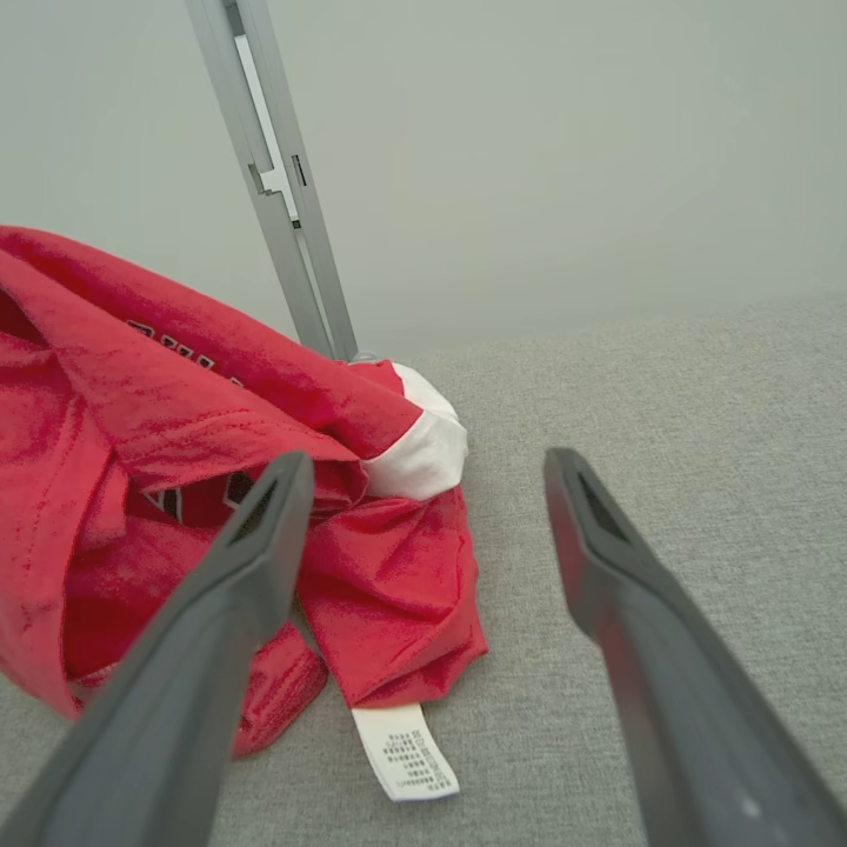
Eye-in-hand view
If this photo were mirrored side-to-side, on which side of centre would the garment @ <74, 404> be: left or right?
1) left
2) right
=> 2)
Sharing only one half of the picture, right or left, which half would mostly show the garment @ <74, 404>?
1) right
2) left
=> 2)
